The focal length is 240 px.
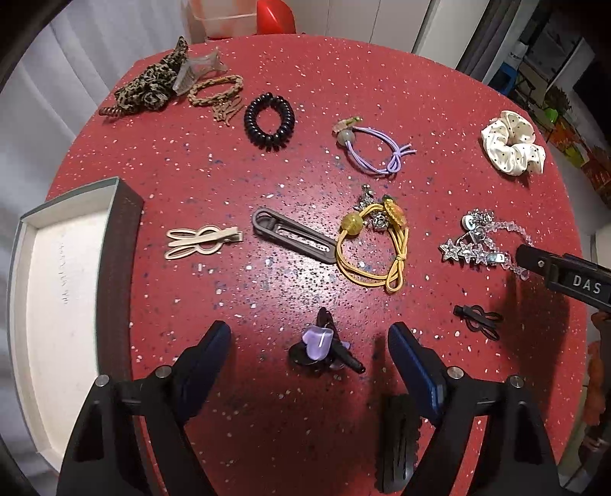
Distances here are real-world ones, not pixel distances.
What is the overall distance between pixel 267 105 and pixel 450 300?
0.213 m

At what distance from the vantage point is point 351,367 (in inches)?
4.00

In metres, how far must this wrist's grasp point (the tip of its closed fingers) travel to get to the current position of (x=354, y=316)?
0.028

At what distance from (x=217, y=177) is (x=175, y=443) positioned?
159mm

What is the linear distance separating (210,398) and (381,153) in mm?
210

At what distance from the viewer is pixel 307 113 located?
6.85 inches

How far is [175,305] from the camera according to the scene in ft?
0.427

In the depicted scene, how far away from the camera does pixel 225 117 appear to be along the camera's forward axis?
0.170 meters

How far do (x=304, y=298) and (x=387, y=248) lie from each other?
0.061 meters

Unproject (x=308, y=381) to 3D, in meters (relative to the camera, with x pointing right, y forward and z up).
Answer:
(0.001, 0.123, -0.069)

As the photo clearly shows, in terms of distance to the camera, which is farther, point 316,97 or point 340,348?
point 316,97

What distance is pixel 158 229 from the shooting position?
0.142 metres

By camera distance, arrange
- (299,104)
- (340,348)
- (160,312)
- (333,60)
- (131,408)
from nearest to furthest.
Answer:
(131,408)
(340,348)
(160,312)
(299,104)
(333,60)

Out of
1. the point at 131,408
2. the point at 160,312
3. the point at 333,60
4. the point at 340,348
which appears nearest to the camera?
the point at 131,408

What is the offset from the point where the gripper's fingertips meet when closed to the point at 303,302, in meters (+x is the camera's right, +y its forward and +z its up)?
(-0.002, 0.004, 0.011)

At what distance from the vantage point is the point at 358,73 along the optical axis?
0.658ft

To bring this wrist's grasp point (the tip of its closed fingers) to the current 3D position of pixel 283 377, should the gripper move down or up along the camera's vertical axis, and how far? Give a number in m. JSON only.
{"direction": "down", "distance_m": 0.032}

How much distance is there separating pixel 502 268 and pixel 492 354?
7.1cm

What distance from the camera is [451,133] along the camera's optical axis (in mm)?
182

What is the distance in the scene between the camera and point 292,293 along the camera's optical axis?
0.136 metres

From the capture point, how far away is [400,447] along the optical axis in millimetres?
105

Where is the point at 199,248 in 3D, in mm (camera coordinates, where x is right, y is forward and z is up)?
(-69, 139, 8)

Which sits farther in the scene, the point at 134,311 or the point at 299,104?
the point at 299,104

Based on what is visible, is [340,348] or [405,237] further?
[405,237]

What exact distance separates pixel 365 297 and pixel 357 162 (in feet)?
0.304

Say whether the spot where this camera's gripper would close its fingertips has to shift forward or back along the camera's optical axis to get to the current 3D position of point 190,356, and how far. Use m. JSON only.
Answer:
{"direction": "back", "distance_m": 0.053}

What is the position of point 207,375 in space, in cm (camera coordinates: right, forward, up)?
(-4.0, 8.0, -4.6)
